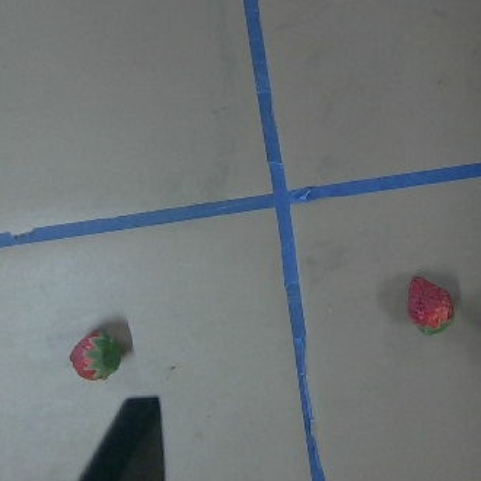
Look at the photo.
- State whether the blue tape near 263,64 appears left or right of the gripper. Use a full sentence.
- Relative to my fingers, the blue tape near 263,64 is on my left.
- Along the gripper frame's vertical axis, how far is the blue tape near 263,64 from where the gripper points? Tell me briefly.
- It's 0.095 meters up.
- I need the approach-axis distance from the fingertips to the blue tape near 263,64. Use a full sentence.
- Moving straight along its axis, the tool tip reaches the level of the blue tape near 263,64 after 0.322 meters.
